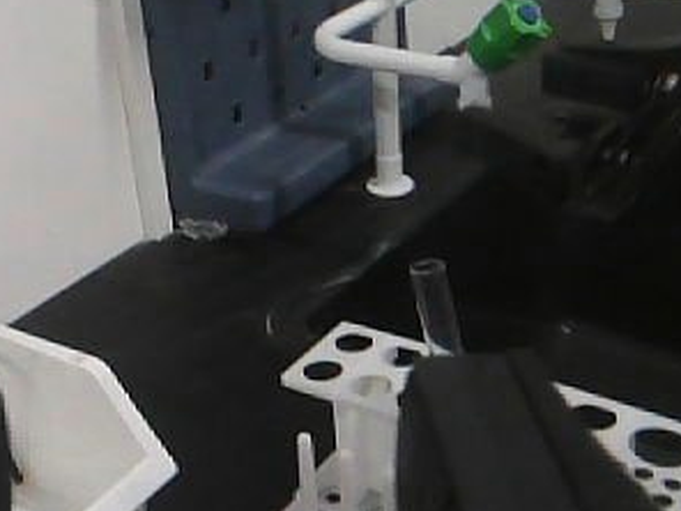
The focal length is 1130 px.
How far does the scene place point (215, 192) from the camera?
39.69 inches

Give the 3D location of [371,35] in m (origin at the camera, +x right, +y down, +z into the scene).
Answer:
(0.031, -0.201, 1.029)

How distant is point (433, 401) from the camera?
11.6 cm

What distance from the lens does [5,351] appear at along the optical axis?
0.697 meters

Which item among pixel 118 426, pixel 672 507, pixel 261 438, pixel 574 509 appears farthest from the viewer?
pixel 261 438

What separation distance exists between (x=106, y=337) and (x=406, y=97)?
44.9cm

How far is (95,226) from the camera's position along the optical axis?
0.984m

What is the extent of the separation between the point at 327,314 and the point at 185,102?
236 mm

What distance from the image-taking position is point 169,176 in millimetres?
1023

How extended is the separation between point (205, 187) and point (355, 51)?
206 mm

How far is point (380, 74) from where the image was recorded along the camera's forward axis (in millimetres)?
1034

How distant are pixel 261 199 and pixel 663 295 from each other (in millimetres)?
369

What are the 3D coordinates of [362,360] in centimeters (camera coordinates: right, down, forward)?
(1.3, 6.1, 67.9)

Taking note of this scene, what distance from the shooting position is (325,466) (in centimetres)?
72.5

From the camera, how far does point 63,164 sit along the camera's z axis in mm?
933

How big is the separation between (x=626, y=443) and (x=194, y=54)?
54.7 centimetres

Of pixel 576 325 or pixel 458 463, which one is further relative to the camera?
pixel 576 325

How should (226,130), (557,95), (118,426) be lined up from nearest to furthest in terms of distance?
1. (557,95)
2. (118,426)
3. (226,130)

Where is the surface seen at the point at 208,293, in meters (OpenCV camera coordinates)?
(-0.109, 0.032, 0.944)

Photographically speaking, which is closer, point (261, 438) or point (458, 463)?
point (458, 463)

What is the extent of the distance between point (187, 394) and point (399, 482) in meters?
0.715

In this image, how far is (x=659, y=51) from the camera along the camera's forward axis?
0.438 m
